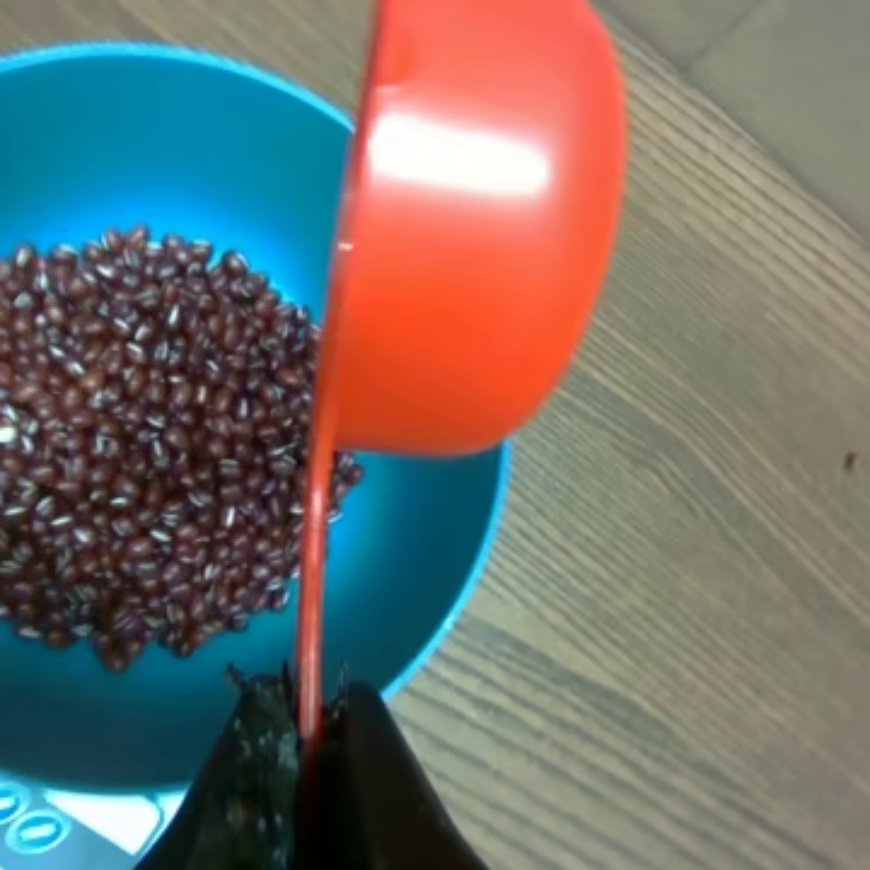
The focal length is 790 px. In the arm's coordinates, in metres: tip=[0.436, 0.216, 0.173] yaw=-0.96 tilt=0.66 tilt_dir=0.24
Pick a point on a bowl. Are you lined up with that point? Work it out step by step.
Bowl: at (78, 141)
Spot straight below the gripper: (203, 636)
Offset right in the picture ≈ -0.041 m
Offset up in the picture ≈ 0.126 m
Picture right, in the arm's axes = (cos(yaw), sin(yaw)) = (cos(-0.96), sin(-0.96)) = (0.574, -0.819)
Picture up, in the arm's axes = (-sin(yaw), cos(yaw)) = (0.819, 0.574)
Move = offset right × picture right + offset up × picture up = -0.041 × (0.574, -0.819) + 0.126 × (0.819, 0.574) = (0.080, 0.106) m
Target = tip + move = (0.436, 0.216) + (0.080, 0.106) = (0.516, 0.322) m
Distance to move = √(0.080² + 0.106²) = 0.133 m
Lined up (within 0.02 m)? 0.133 ≥ 0.02, so no
